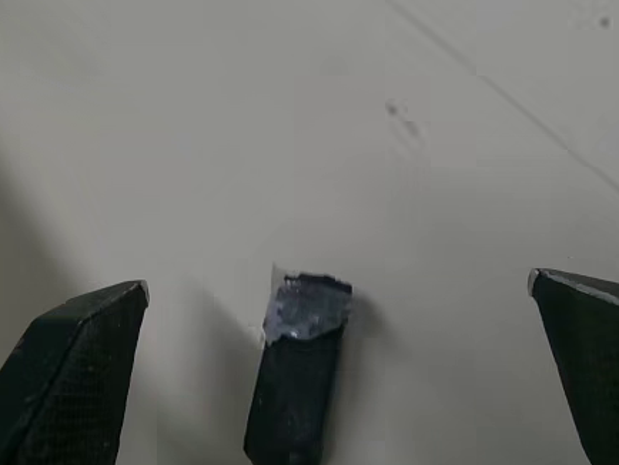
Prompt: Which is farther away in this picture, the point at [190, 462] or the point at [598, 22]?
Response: the point at [598, 22]

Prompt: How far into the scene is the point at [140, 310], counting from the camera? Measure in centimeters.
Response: 9.5 centimetres

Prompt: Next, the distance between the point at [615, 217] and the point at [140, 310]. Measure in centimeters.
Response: 10.5 centimetres

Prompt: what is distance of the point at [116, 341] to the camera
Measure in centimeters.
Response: 8.5 centimetres

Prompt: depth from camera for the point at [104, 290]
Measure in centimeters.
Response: 9.5 centimetres

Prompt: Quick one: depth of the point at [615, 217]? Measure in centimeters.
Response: 13.0 centimetres

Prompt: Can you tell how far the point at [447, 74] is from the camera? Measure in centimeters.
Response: 14.8 centimetres

